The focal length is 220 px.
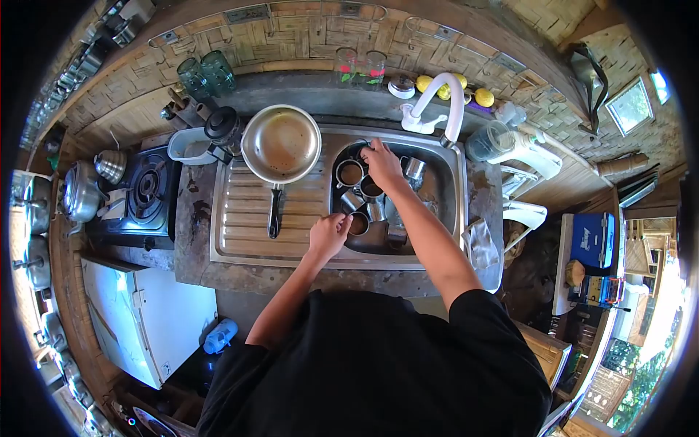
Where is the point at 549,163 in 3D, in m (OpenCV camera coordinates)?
(0.833, -0.273, 0.633)

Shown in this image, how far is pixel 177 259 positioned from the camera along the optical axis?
527 mm

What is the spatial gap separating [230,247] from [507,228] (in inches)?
63.29

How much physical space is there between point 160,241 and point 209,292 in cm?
58.2

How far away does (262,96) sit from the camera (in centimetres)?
47.1

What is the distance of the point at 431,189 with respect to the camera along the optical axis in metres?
0.682

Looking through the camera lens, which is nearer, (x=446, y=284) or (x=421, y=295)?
(x=446, y=284)

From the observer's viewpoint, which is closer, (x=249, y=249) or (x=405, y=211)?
(x=405, y=211)

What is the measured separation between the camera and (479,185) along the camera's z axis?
62.1 centimetres

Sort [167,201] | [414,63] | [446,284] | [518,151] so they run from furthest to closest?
1. [518,151]
2. [167,201]
3. [414,63]
4. [446,284]

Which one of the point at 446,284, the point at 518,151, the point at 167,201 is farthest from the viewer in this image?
the point at 518,151

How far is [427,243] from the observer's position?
1.294 feet

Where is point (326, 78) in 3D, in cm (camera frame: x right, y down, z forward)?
(-6.2, -36.7, 45.7)

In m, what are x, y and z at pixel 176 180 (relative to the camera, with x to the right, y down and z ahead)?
(-0.539, -0.147, 0.522)

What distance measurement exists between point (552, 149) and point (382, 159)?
0.794m

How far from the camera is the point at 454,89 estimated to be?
0.264m

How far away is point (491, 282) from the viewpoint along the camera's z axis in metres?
0.619

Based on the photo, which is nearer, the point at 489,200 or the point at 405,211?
the point at 405,211

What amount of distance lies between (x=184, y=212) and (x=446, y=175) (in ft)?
2.657

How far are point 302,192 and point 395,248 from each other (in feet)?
1.061

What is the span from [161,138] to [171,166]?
189 mm

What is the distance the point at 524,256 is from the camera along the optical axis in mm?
1551

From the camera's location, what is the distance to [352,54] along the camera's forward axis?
15.81 inches
